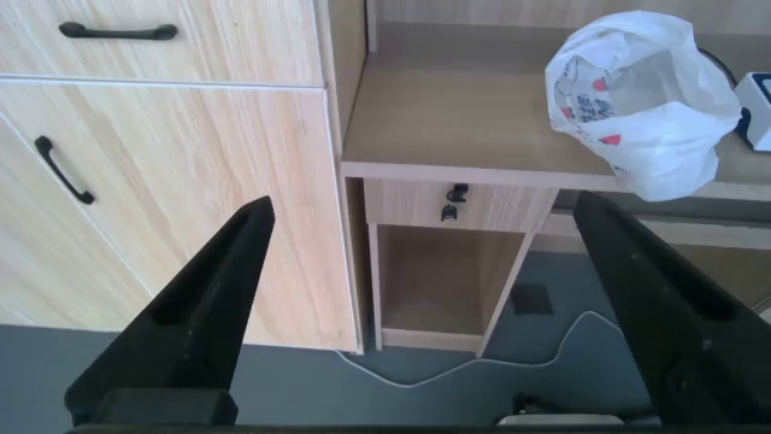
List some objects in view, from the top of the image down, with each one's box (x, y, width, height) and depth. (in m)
- wooden cabinet: [0, 0, 324, 86]; 0.440 m
- white plastic bag: [546, 11, 195, 190]; 0.672 m
- wooden cabinet: [0, 82, 357, 268]; 0.588 m
- wooden cabinet: [0, 119, 152, 211]; 0.827 m

